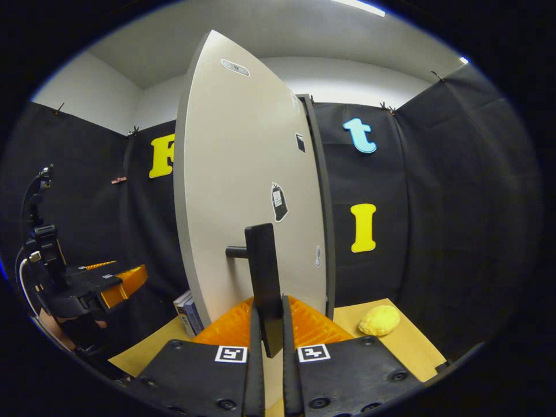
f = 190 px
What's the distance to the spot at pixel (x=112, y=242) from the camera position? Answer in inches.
30.3
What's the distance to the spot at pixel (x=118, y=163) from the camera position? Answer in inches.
32.3
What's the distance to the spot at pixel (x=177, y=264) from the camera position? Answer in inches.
33.7
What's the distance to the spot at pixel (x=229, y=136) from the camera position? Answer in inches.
5.6
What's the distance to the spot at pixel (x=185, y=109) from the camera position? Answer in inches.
4.1
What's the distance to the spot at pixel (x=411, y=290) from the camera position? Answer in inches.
28.1
